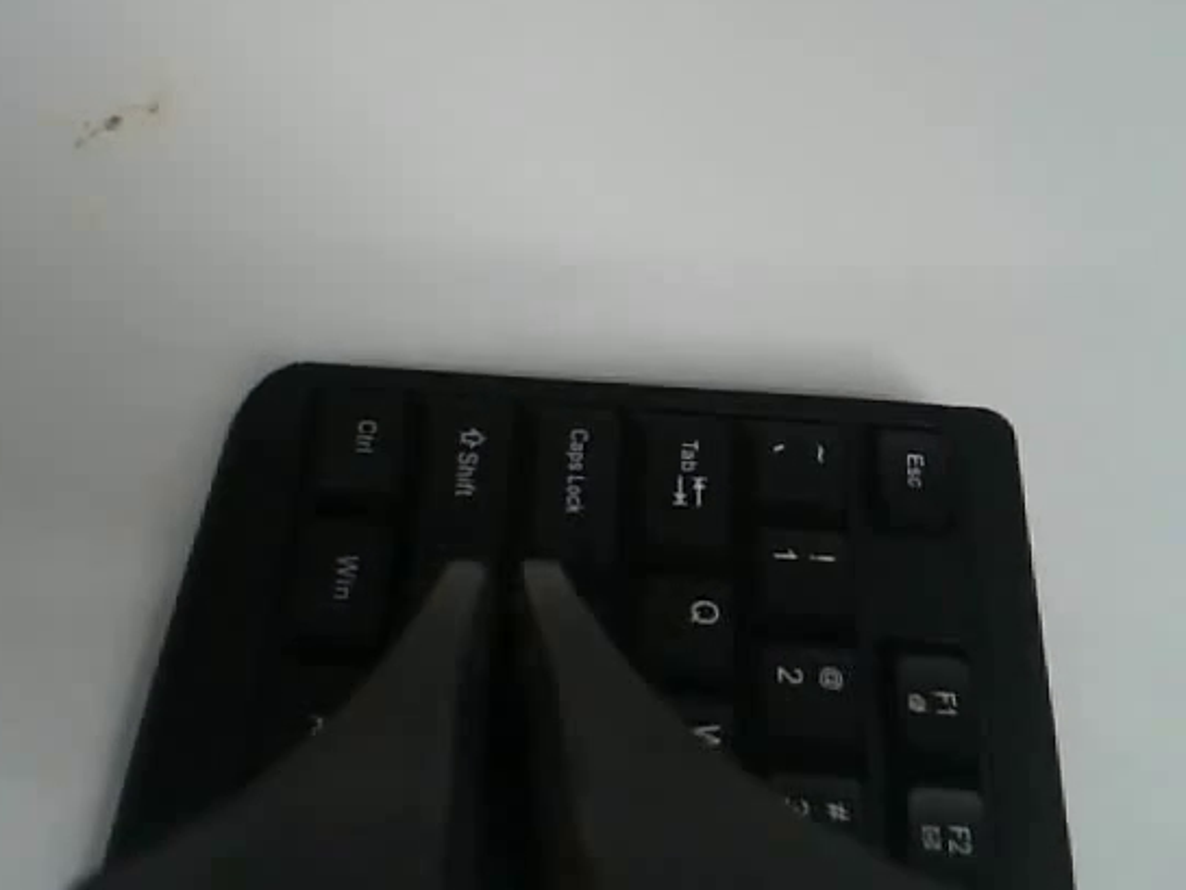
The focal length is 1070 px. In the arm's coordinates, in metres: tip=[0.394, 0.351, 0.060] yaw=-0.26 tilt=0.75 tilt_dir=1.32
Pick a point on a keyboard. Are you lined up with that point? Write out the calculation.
Keyboard: at (806, 564)
Going straight down, the gripper lands at: (491, 743)
Error right in the picture ~ 0.050 m
Error up in the picture ~ 0.027 m
Picture right, in the arm's axes = (cos(yaw), sin(yaw)) = (cos(-0.26), sin(-0.26)) = (0.966, -0.257)
Picture up, in the arm's axes = (-sin(yaw), cos(yaw)) = (0.257, 0.966)
Move = error right * picture right + error up * picture up = 0.050 * (0.966, -0.257) + 0.027 * (0.257, 0.966) = (0.055, 0.013) m
New position = tip + move = (0.394, 0.351) + (0.055, 0.013) = (0.449, 0.364) m
Length of the move = sqrt(0.055**2 + 0.013**2) = 0.057 m
Lined up (within 0.02 m)? 0.057 >= 0.02, so no
